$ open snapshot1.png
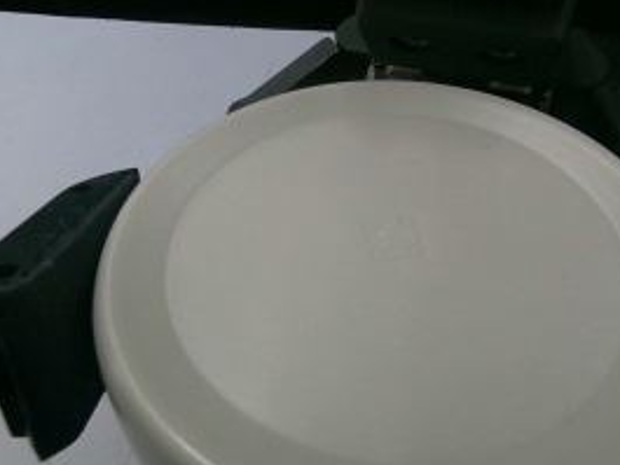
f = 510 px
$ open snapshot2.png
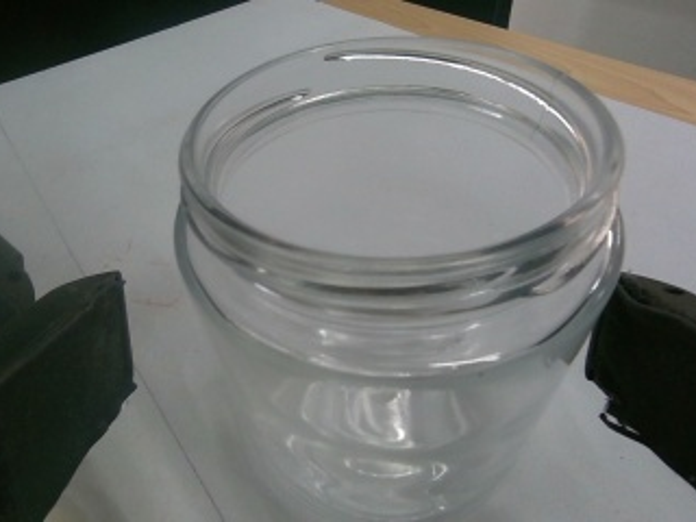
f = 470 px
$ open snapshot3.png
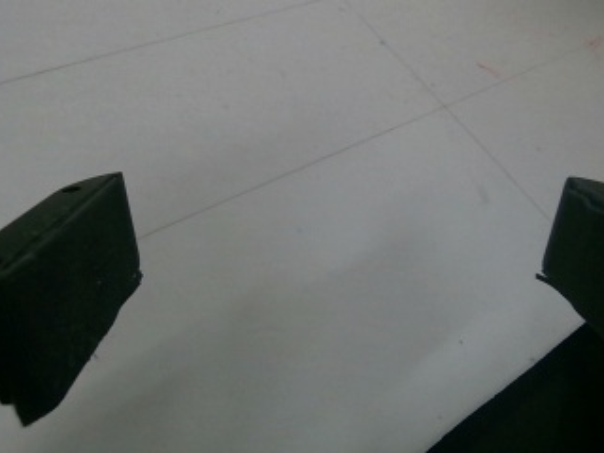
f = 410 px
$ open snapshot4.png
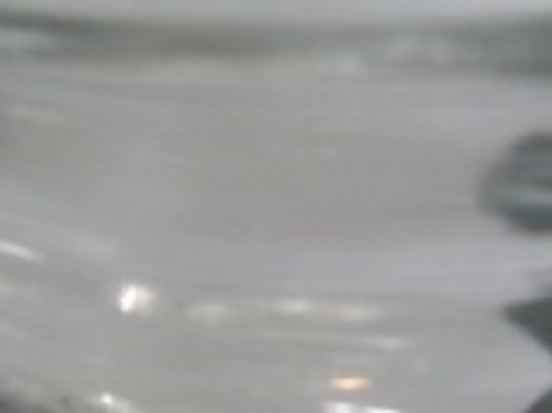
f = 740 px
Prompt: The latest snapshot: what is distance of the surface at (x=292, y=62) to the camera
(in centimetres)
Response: Roughly 30.1 cm.

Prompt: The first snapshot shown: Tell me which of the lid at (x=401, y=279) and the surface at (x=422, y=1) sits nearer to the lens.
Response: The lid at (x=401, y=279).

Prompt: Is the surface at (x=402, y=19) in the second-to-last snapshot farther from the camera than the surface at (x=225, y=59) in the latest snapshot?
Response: No.

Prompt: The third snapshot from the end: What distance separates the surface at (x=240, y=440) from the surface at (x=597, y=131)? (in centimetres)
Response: Roughly 24.2 cm.

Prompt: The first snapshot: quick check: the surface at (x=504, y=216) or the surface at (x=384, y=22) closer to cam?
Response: The surface at (x=504, y=216).

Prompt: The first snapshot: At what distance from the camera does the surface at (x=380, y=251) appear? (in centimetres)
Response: Roughly 7.4 cm.

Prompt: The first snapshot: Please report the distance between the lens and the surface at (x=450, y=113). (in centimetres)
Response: Roughly 9.4 cm.

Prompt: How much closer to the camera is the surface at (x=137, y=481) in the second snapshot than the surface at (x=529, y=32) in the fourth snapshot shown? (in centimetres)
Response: 18.3 cm.

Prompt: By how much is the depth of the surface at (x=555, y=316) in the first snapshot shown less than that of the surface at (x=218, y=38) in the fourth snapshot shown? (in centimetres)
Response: 22.9 cm.

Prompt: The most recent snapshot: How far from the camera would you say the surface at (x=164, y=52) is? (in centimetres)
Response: Roughly 28.9 cm.

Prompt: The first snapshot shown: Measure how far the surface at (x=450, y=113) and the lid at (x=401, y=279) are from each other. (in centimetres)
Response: Roughly 3.9 cm.

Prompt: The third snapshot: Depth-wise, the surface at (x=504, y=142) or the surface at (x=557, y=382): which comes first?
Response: The surface at (x=557, y=382).

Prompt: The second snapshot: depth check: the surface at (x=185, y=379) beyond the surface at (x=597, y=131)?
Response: No.

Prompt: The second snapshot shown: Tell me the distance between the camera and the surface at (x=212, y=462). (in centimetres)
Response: Roughly 14.7 cm.

